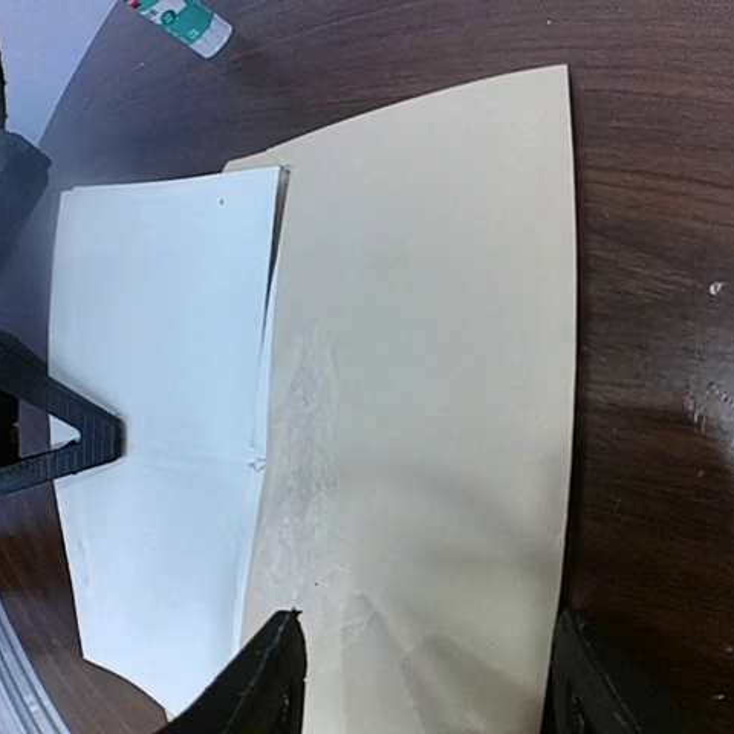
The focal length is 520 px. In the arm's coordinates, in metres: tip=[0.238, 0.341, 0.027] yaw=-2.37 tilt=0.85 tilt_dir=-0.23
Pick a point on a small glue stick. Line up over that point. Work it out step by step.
Small glue stick: at (190, 22)
Where the gripper would land: (463, 626)
Offset right in the picture ≈ -0.127 m
Offset up in the picture ≈ 0.257 m
Picture right, in the arm's axes = (cos(yaw), sin(yaw)) = (cos(-2.37), sin(-2.37)) = (-0.717, -0.697)
Picture up, in the arm's axes = (-sin(yaw), cos(yaw)) = (0.697, -0.717)
Move = offset right · picture right + offset up · picture up = -0.127 · (-0.717, -0.697) + 0.257 · (0.697, -0.717) = (0.270, -0.096) m
Goal = tip + move = (0.238, 0.341) + (0.270, -0.096) = (0.508, 0.245) m
Distance to move = √(0.270² + (-0.096)²) = 0.287 m
Lined up before moving (within 0.02 m)? 0.287 ≥ 0.02, so no
